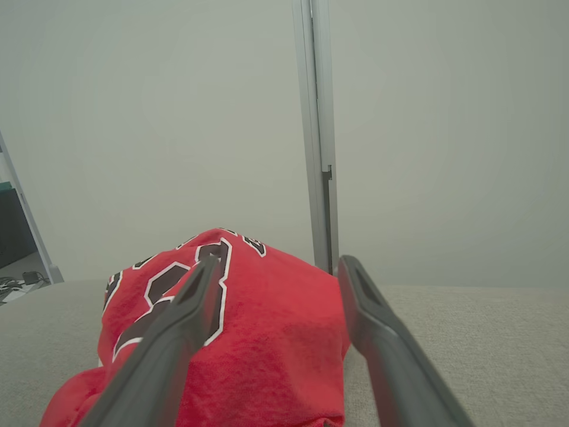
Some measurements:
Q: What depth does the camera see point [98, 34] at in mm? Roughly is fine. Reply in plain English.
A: The camera is 711mm from point [98, 34].
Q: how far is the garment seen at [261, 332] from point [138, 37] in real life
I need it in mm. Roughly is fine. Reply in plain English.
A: Approximately 780mm.
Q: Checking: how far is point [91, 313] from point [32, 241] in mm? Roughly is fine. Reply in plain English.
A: They're about 1999mm apart.
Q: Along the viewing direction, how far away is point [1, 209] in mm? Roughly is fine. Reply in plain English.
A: Close to 1666mm.
